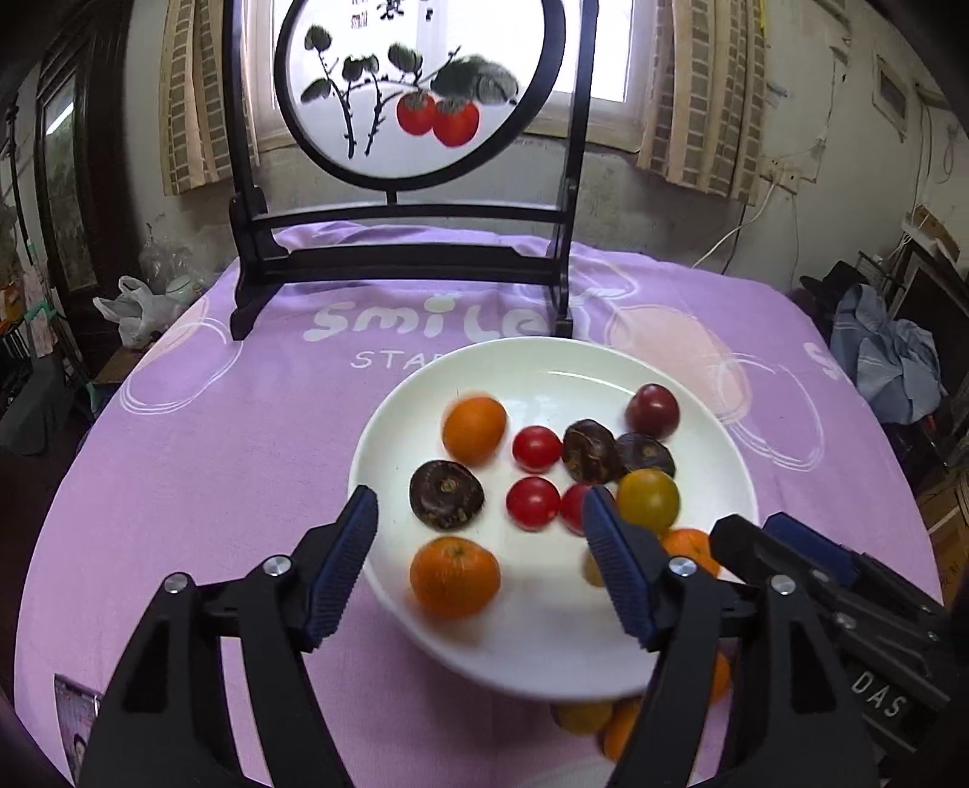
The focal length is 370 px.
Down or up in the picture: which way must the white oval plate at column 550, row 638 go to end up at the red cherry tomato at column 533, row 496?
up
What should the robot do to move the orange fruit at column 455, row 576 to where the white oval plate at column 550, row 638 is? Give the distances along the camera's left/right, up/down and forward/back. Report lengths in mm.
right 47 / down 44 / forward 7
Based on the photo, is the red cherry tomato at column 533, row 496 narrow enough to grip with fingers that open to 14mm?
no
